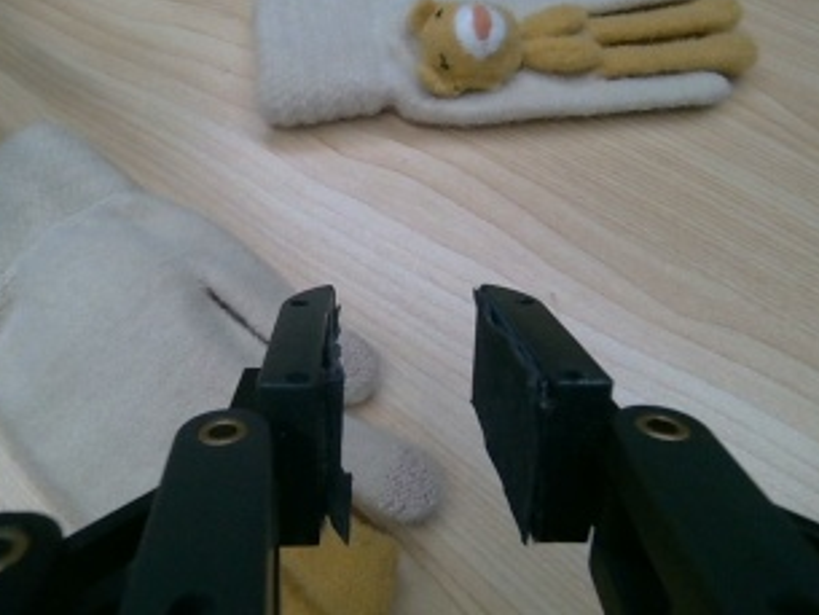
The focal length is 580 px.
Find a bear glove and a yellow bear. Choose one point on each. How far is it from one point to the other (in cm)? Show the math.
Bear glove: pixel (339, 57), depth ≈ 22.4 cm
Yellow bear: pixel (476, 44), depth ≈ 21.3 cm
Offset across the image ≈ 5.0 cm
Depth offset = 22.4 - 21.3 = 1.1 cm
Straight-line distance = √(offset across the image² + depth offset²) = √(5.0² + 1.1²) = 5.1 cm
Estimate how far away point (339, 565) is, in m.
0.144
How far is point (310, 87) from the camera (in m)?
0.219
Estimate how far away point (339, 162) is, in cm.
22.5
